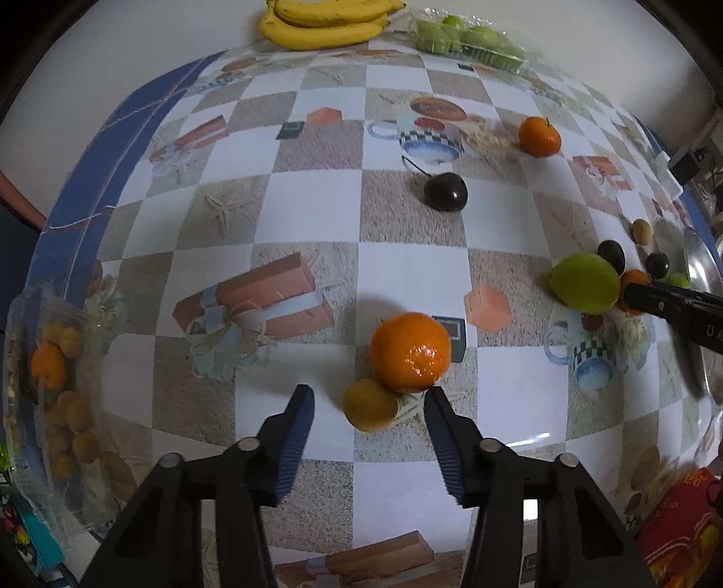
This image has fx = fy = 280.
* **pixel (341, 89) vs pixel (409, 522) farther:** pixel (341, 89)
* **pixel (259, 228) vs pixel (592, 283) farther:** pixel (259, 228)
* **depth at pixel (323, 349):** 0.145 metres
